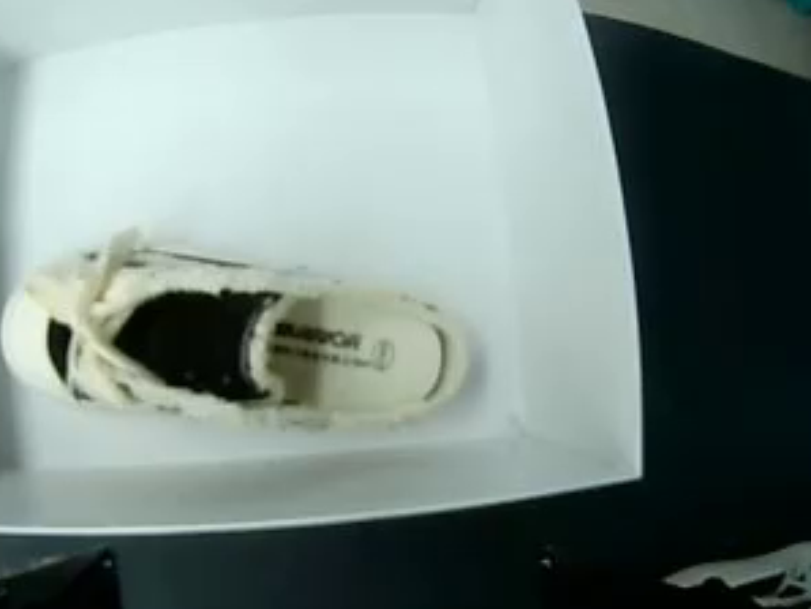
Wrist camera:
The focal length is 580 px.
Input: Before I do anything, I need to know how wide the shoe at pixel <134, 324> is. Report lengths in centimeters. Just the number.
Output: 6.9
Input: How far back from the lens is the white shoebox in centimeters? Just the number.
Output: 34.0
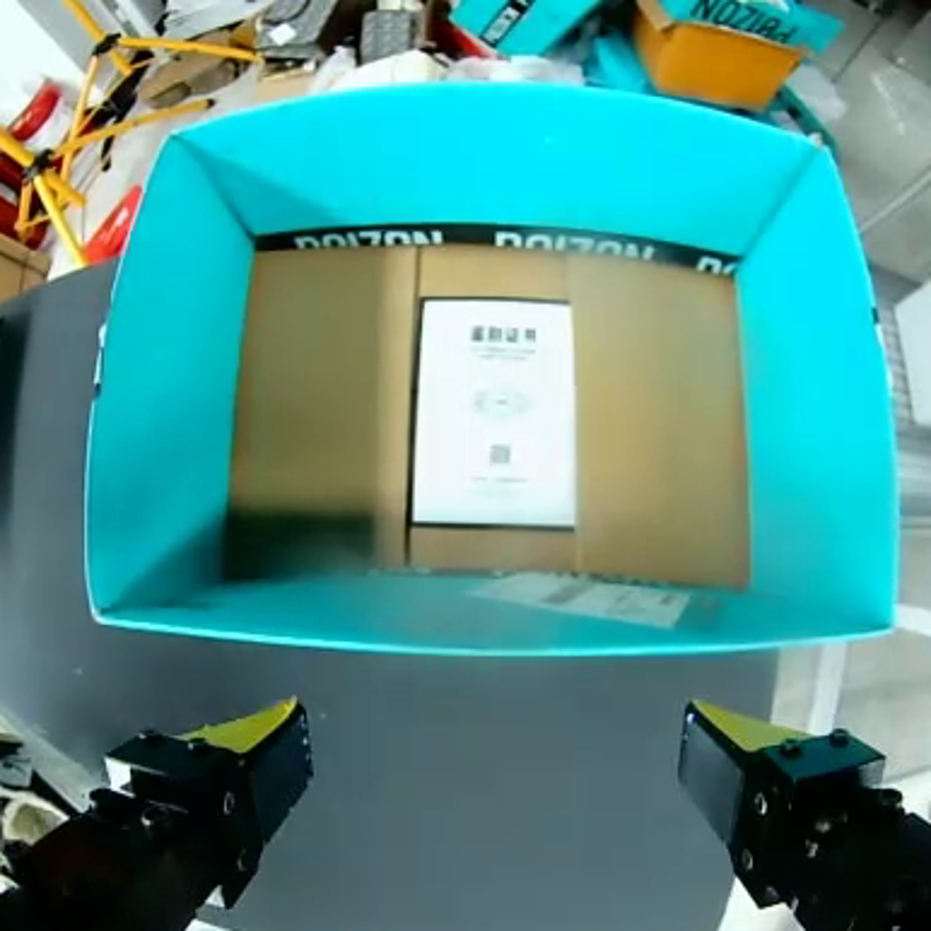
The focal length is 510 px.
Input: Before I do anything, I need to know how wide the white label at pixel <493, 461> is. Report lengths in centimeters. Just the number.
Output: 11.1
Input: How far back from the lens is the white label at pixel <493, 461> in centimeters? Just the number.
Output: 34.6
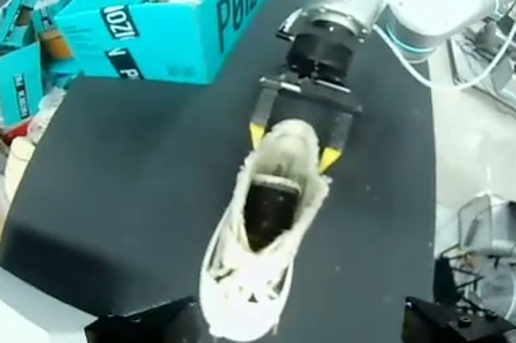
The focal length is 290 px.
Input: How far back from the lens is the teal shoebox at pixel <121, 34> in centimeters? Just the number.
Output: 29.5
